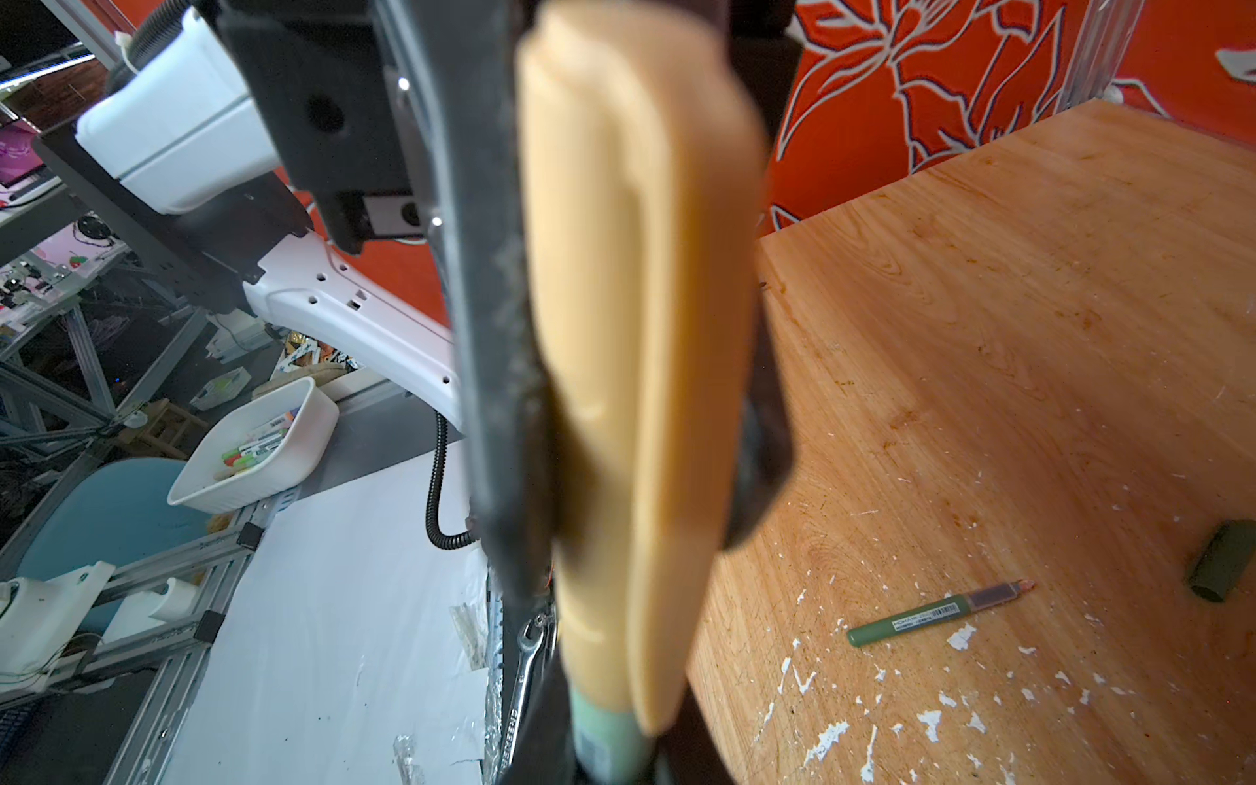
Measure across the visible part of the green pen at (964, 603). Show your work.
Real span ≈ 12.6 cm
Opposite edges: (848, 637), (1034, 584)
Span in the image = √((1034 - 848)² + (637 - 584)²) = 193 px
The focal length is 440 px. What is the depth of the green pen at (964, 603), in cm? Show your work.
Depth = focal length · real span / span in the image = 440 · 12.6 / 193 = 28.7 cm
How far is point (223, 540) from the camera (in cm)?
61.6
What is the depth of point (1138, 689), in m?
0.256
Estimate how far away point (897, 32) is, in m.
0.528
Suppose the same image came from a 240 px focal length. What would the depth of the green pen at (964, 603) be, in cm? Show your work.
Depth = focal length · real span / span in the image = 240 · 12.6 / 193 = 15.7 cm
